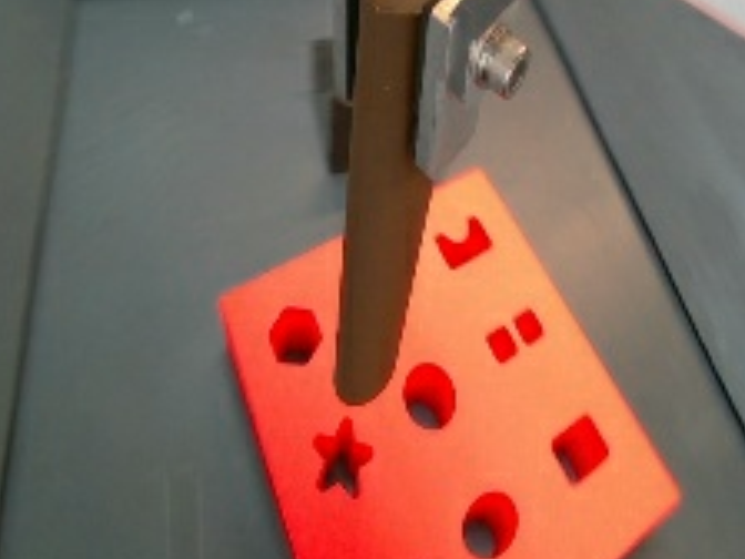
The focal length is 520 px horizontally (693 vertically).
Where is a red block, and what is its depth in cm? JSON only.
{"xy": [500, 470], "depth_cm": 32.7}
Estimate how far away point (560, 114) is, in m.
0.558
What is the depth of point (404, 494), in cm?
31.5
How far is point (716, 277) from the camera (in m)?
0.443
